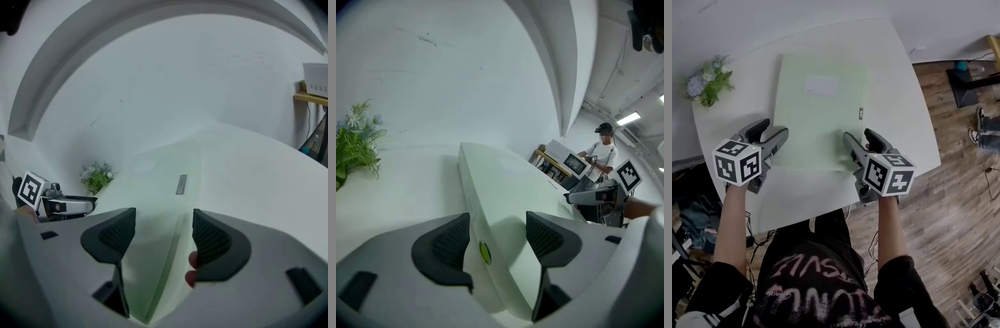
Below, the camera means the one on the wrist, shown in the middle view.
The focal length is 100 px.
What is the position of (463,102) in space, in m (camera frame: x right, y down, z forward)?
(-0.116, -0.197, 0.265)

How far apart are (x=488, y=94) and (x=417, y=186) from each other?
361 millimetres

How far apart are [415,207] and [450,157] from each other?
0.176 metres

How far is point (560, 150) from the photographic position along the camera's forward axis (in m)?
1.209

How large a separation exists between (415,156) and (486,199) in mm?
238

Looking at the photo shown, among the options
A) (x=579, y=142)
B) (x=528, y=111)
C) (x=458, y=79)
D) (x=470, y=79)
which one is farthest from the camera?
(x=579, y=142)

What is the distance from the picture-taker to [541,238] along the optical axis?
0.207 feet

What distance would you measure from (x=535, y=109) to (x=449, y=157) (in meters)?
0.689

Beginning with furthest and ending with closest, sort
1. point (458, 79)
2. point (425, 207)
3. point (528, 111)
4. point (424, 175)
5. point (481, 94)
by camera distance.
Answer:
point (528, 111)
point (481, 94)
point (458, 79)
point (424, 175)
point (425, 207)

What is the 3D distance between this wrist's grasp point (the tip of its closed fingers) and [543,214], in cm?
4.6

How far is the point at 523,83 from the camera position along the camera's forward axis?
395 mm

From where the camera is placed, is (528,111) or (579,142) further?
(579,142)

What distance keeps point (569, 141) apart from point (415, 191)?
5.270 metres

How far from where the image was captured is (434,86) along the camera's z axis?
0.176m

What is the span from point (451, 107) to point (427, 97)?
78 millimetres

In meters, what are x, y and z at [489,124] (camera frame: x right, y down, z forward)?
(-0.045, -0.180, 0.419)

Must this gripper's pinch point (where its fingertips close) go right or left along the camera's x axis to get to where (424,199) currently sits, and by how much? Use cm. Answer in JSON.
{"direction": "left", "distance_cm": 13.6}

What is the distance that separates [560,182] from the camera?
307.9 cm

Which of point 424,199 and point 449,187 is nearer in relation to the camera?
point 424,199

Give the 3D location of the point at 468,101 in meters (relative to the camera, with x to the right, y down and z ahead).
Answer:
(-0.103, -0.206, 0.276)

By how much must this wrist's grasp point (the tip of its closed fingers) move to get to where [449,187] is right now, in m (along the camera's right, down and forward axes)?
(-0.110, -0.005, 0.075)

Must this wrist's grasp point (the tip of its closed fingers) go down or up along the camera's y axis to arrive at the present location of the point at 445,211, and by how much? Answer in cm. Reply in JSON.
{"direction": "down", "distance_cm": 2.7}

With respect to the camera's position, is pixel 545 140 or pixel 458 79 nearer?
pixel 458 79

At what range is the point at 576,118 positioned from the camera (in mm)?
3560

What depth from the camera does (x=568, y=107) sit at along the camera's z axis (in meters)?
1.090

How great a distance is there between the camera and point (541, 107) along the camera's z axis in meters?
0.705

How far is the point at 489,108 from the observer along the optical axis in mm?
360
